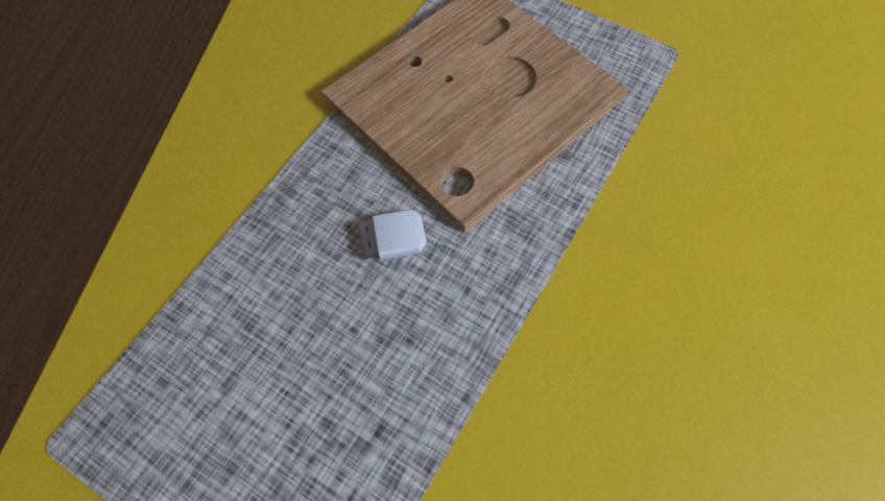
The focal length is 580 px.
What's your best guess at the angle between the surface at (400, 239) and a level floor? 0°.
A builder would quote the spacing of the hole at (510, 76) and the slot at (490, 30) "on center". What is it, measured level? 5 cm.
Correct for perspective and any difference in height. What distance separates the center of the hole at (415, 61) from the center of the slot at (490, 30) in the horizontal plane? 7 cm.
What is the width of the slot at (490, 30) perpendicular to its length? 2 cm.
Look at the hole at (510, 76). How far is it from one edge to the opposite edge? 4 cm.
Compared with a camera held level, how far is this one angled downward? 65°.
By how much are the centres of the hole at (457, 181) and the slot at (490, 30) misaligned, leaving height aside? 15 cm.
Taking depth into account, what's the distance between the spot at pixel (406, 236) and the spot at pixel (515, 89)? 16 cm.
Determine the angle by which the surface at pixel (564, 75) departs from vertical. 90°.
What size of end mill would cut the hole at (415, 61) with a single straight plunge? 1 cm.
